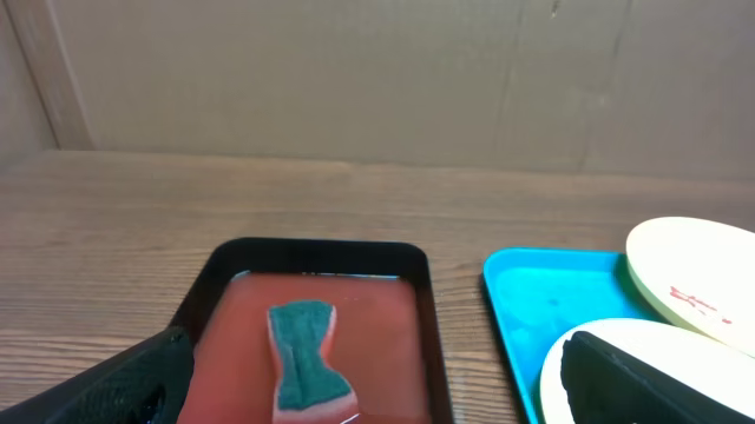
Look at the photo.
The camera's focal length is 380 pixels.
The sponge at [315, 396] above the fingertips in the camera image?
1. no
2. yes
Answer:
1
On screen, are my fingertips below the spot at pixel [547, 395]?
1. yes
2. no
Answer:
2
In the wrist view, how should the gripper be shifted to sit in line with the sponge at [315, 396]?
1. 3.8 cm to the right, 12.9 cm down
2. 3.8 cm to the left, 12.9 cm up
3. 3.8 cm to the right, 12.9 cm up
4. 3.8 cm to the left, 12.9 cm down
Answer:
4
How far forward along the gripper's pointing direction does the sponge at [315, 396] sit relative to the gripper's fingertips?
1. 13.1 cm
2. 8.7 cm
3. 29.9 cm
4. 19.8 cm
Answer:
2
